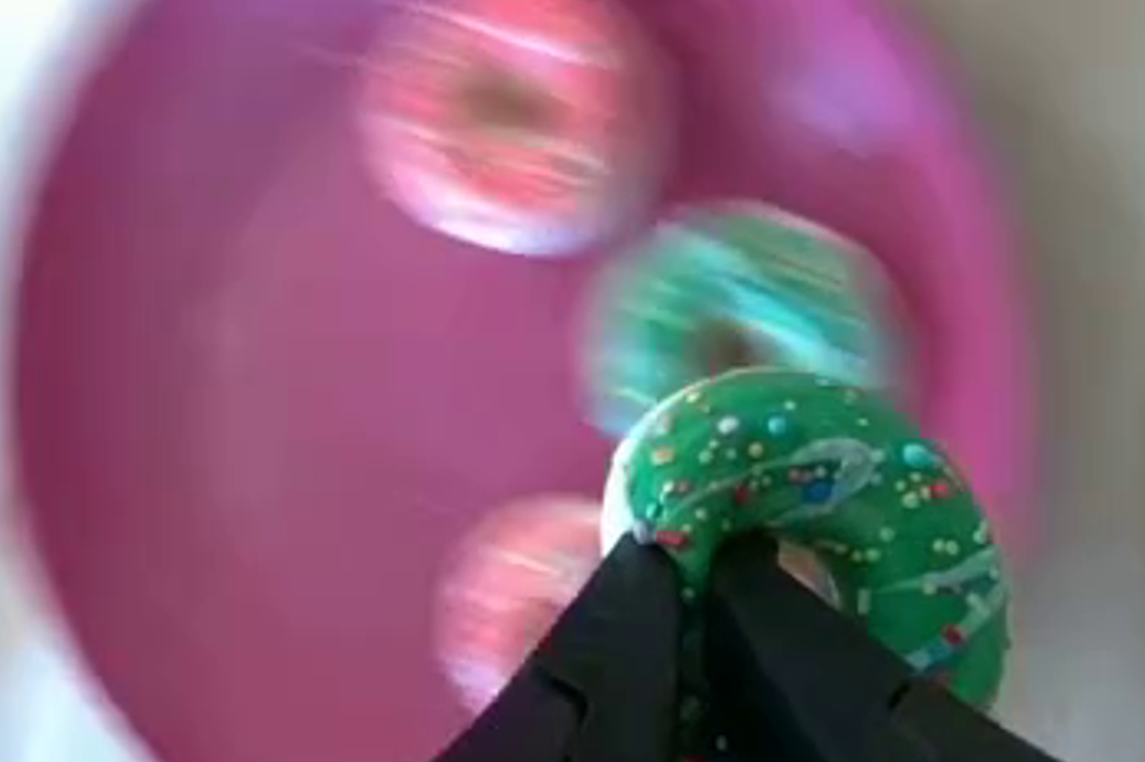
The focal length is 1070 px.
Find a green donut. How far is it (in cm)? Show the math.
Position in the image: (777, 450)
Edge pixels: (633, 435), (1005, 581)
Size in pixels = sqrt((1005 - 633)**2 + (581 - 435)**2) = 400 px
True size ~ 4.0 cm
Depth = focal length * true size / size in pixels = 1070 * 4.0 / 400 = 10.7 cm
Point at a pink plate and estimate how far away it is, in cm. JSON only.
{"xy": [292, 364], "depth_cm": 22.2}
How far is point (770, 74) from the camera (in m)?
0.19
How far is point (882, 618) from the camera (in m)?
0.10
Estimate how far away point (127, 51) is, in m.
0.21
